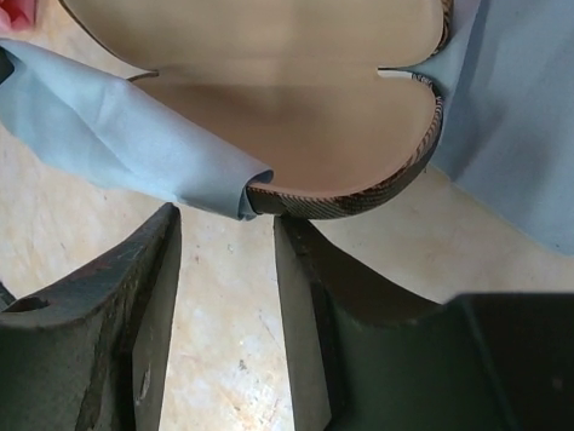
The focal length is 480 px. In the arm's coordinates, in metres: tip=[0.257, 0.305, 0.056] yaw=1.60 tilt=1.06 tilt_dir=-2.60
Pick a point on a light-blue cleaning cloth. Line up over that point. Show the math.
Light-blue cleaning cloth: at (85, 119)
Where the gripper would land: (230, 212)
Error right in the picture: about -0.053 m
Error up in the picture: about 0.030 m
Picture right, in the arm's axes = (cos(yaw), sin(yaw)) = (cos(1.60), sin(1.60)) = (-0.029, 1.000)
Picture up, in the arm's axes = (-sin(yaw), cos(yaw)) = (-1.000, -0.029)
Move = error right * picture right + error up * picture up = -0.053 * (-0.029, 1.000) + 0.030 * (-1.000, -0.029) = (-0.028, -0.054) m
Goal = tip + move = (0.257, 0.305) + (-0.028, -0.054) = (0.229, 0.251) m
Length of the move = sqrt((-0.028)^2 + (-0.054)^2) = 0.061 m
Lined up before moving (within 0.02 m)? 0.061 >= 0.02, so no
